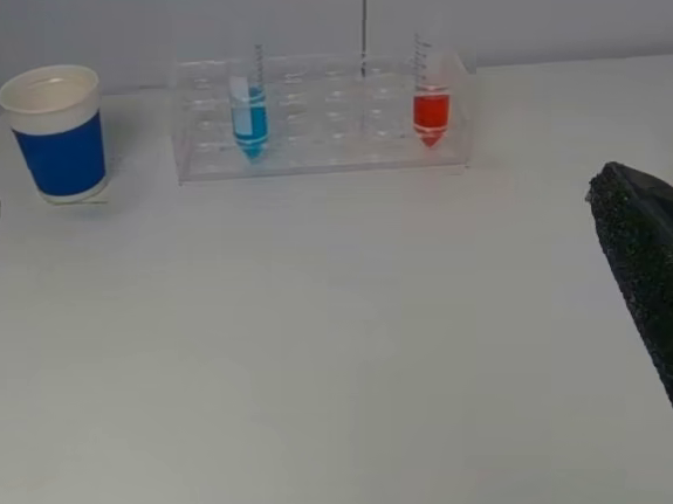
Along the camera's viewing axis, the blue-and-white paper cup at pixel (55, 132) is 548 mm out.
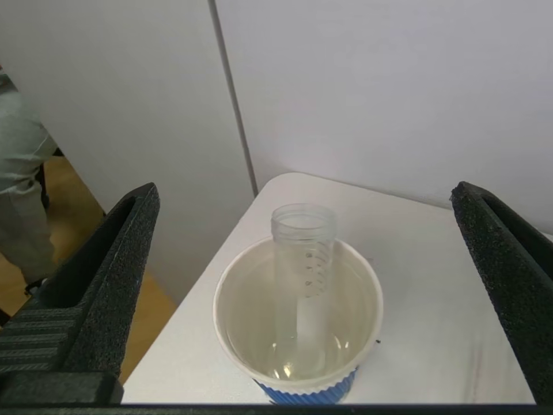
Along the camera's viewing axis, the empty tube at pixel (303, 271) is 204 mm out.
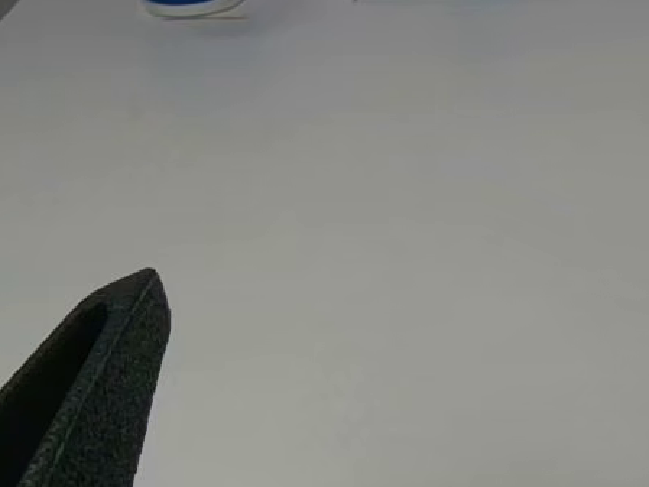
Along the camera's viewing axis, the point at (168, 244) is 377 mm out.
